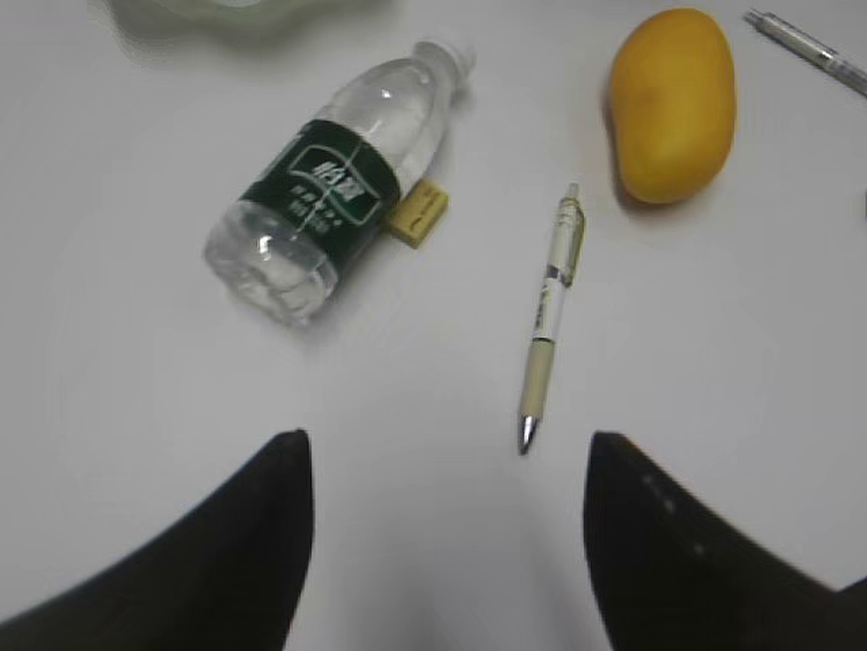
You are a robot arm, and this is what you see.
1. Hauling the yellow eraser over to the mango, which side of the yellow eraser is the trailing side, left or right?
[1] right
[2] left
2
2. Counting items across the picture from one side, which side, right or left, should you count from for the mango to be counted after the yellow eraser?
[1] right
[2] left
2
